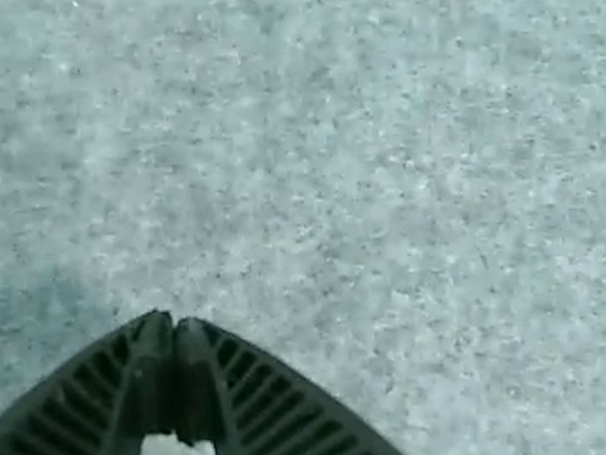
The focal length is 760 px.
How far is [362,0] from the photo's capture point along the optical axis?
0.581ft

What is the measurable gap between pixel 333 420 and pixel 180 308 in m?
0.063

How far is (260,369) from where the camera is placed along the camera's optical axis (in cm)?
10.7

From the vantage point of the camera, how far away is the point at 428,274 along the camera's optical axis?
167mm

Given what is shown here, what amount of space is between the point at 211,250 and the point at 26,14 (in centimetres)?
6.3

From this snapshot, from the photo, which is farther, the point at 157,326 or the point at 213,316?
the point at 213,316

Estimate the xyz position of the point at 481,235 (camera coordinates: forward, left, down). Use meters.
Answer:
(0.173, -0.039, 0.002)

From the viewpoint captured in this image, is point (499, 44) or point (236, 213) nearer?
point (236, 213)

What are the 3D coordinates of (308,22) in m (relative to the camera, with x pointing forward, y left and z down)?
(0.172, -0.001, -0.047)

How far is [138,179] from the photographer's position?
0.508 ft

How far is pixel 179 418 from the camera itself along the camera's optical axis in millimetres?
116

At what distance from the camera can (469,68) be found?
0.181m

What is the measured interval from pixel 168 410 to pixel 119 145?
62 mm

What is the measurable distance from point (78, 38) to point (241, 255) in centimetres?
5.8

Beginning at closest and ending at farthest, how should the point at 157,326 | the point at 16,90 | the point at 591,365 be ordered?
1. the point at 157,326
2. the point at 16,90
3. the point at 591,365

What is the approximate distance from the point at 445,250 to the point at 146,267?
0.065m

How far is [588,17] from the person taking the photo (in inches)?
7.60

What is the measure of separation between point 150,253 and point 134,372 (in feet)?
0.162

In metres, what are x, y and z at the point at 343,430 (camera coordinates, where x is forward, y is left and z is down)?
(0.094, -0.005, 0.024)

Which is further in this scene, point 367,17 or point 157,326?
point 367,17

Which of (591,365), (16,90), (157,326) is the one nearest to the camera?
(157,326)

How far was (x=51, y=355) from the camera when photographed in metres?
0.144

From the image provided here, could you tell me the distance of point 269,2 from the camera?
0.171m
